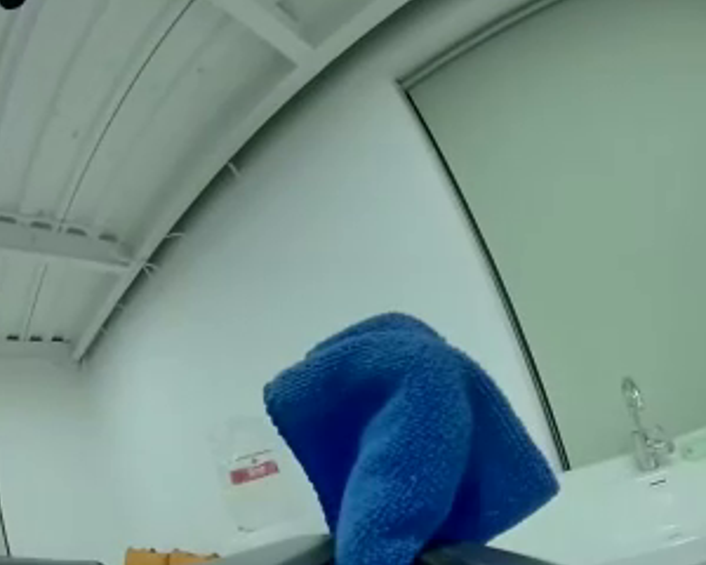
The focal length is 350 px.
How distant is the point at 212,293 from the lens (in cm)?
210.2

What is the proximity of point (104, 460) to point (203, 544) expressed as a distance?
1.93m

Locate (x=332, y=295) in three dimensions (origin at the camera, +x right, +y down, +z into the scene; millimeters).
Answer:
(-86, 54, 1529)

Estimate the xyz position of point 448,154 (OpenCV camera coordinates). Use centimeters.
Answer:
(38.5, -54.1, 145.2)

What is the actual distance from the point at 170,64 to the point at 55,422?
135.41 inches

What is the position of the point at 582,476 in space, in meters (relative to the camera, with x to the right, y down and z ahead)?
(0.645, 0.518, 0.775)

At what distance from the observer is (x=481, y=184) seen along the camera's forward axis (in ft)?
4.39

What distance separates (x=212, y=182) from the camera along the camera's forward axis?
2.31 meters

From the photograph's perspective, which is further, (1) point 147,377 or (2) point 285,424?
(1) point 147,377

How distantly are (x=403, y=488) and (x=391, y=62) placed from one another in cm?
188.5

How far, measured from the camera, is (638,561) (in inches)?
13.23

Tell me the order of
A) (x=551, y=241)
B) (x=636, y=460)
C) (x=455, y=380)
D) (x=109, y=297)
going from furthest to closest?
1. (x=109, y=297)
2. (x=551, y=241)
3. (x=636, y=460)
4. (x=455, y=380)

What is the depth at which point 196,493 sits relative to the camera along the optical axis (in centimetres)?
194.4

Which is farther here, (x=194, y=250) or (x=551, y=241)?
(x=194, y=250)

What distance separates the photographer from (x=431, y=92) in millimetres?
1570

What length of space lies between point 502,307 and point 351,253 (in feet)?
2.17

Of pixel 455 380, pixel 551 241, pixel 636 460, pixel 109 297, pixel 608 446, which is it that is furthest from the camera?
pixel 109 297

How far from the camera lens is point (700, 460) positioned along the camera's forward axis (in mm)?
549

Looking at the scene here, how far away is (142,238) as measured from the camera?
8.529 feet

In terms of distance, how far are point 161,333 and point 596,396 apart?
2.70 metres

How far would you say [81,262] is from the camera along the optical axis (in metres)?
2.38

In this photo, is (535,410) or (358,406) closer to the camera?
(358,406)

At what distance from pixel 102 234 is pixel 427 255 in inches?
99.29
